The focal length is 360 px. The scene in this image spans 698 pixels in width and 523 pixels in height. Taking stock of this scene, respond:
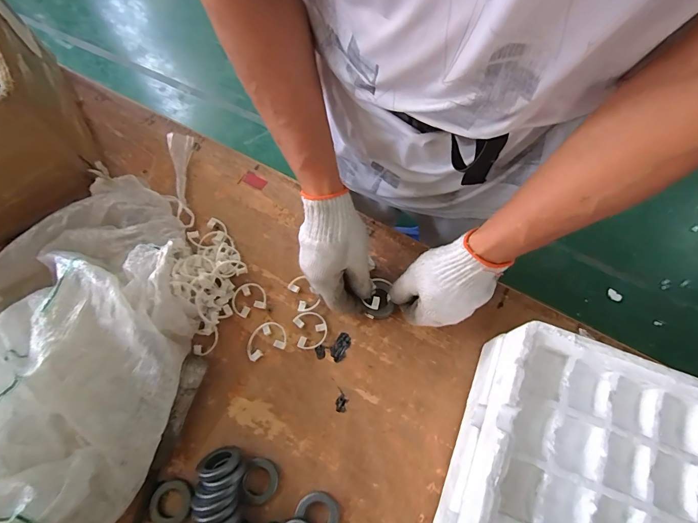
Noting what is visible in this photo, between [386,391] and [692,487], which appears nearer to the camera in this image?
[692,487]

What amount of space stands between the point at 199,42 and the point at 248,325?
5.772 ft

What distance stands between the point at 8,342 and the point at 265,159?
1220 mm

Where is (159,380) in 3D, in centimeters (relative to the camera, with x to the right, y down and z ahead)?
(-19.0, 12.0, 37.8)

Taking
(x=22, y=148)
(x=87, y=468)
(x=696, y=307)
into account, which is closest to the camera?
(x=87, y=468)

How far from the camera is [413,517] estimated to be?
0.389 meters

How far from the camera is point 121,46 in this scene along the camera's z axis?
6.119 ft

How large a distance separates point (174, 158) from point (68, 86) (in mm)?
237

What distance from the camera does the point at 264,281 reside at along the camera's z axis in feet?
1.619

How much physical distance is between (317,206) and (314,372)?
204 mm

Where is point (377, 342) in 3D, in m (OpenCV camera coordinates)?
(0.037, 0.101, 0.456)

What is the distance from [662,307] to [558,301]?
0.343 m

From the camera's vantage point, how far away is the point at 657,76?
0.239 metres

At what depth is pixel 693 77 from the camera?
221 millimetres

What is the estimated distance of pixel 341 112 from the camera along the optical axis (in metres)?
0.414

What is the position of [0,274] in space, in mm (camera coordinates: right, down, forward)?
(-410, 15, 453)

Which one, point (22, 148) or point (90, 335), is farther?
point (22, 148)

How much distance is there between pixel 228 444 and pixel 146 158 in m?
0.439

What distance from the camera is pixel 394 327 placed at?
462mm

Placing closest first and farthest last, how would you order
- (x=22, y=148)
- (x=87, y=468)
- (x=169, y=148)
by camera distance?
(x=87, y=468) < (x=22, y=148) < (x=169, y=148)

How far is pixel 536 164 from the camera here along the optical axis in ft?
1.280

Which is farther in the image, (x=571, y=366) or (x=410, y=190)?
(x=410, y=190)

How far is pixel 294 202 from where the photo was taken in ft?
1.741
